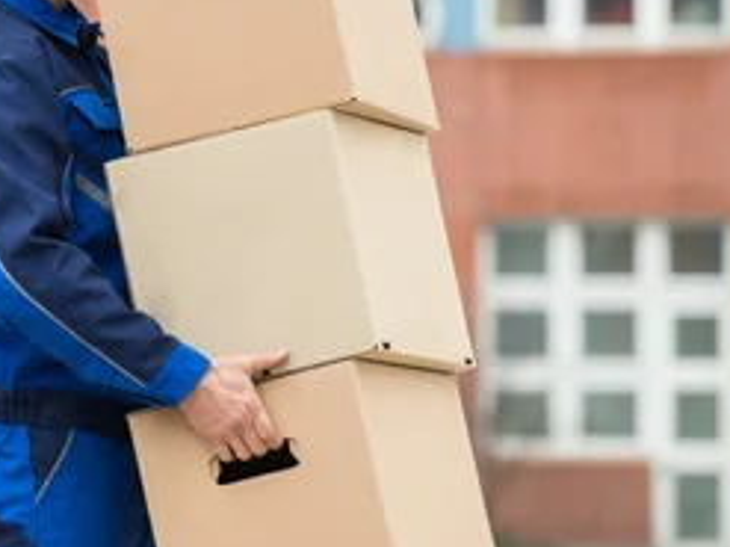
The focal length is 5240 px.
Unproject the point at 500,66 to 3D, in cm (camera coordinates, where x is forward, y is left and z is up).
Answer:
(5221, -135, 206)

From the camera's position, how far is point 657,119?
52.4 metres

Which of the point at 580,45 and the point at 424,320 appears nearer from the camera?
the point at 424,320

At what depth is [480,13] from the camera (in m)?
52.2

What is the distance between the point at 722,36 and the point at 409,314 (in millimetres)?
44886

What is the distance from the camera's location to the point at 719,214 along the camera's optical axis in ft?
171

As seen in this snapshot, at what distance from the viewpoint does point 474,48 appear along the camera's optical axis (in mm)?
52286

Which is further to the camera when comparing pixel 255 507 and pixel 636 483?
pixel 636 483

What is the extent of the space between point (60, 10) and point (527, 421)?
144ft

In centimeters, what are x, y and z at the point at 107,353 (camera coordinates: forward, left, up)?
(744, 37, -11)

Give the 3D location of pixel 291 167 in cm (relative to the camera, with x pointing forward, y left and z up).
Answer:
(771, 11, 16)

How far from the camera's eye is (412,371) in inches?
314

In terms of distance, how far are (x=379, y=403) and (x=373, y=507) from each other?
0.59 feet

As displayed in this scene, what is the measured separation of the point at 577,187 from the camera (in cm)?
5213

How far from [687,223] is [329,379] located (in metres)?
45.1

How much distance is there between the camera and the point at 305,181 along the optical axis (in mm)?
7689

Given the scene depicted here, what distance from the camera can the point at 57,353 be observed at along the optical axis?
24.6 feet

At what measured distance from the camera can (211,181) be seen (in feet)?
25.4

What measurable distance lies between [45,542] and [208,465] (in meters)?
0.27

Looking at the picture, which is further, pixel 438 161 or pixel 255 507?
pixel 438 161

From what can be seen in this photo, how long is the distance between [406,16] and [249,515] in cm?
97
